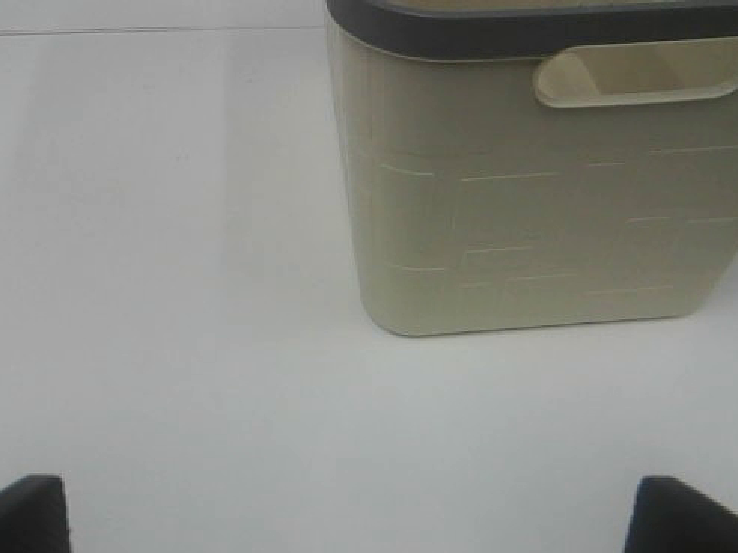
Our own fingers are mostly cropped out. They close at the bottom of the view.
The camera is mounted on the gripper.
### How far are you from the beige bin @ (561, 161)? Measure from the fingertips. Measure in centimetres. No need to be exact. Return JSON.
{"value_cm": 27}

